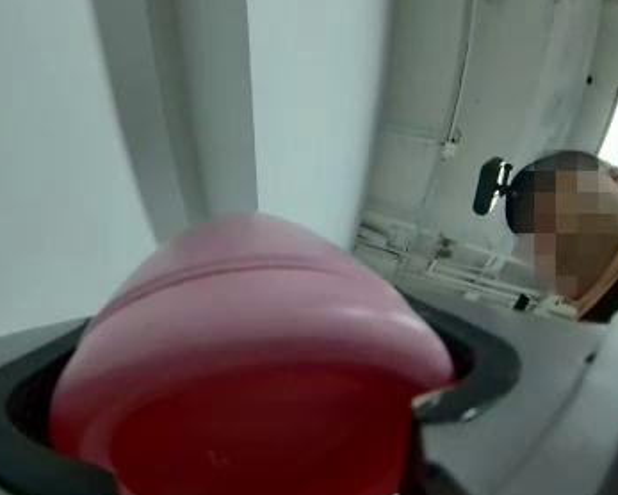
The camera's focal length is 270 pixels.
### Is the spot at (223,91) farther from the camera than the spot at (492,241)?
No

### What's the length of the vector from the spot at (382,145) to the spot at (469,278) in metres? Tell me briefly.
1.60 metres

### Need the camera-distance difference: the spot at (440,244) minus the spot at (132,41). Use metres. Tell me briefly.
The gap is 1.86 metres.

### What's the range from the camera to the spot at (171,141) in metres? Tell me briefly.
Maybe 0.46 metres.

